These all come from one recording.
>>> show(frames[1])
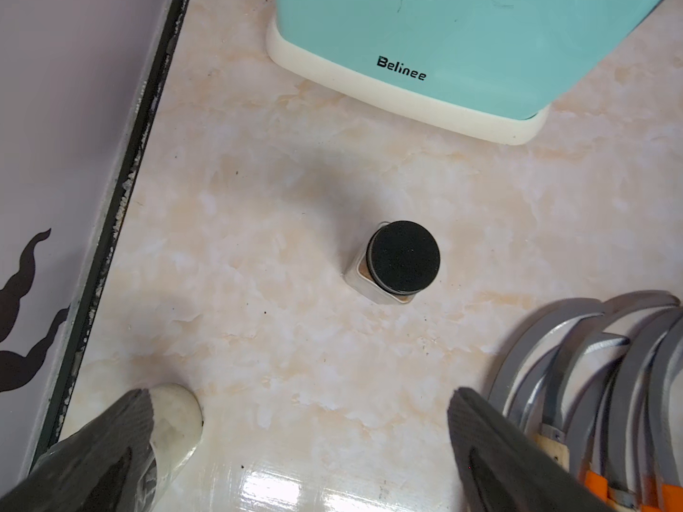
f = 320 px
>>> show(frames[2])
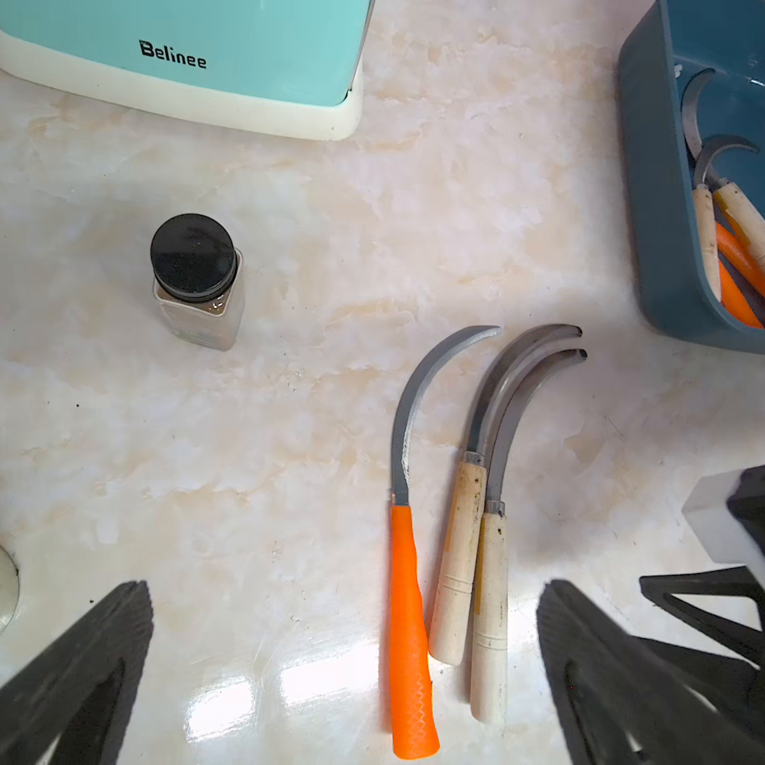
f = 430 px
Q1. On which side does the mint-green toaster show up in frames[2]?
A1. left

